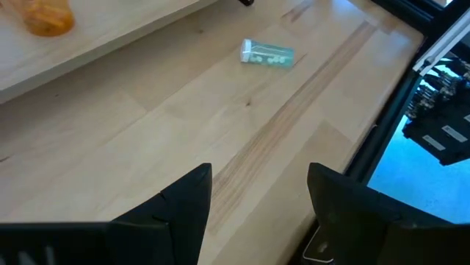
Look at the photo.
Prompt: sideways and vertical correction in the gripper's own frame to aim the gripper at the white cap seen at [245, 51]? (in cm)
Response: left 0.1 centimetres and up 5.2 centimetres

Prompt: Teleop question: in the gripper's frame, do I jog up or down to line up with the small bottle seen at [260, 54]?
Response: up

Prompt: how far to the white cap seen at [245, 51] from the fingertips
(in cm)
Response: 20.9 centimetres

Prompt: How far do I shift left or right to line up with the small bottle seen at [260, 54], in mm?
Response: right 17 millimetres

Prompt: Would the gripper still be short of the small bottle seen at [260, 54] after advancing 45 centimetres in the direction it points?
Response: no

